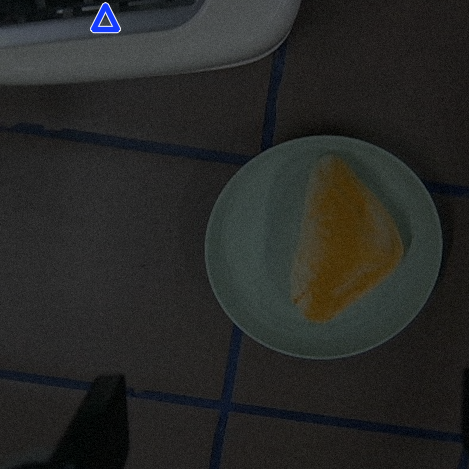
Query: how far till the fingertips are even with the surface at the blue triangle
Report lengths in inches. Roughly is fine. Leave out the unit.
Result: 6
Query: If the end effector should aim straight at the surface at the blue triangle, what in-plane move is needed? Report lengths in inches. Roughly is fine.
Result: left: 4 and up: 5
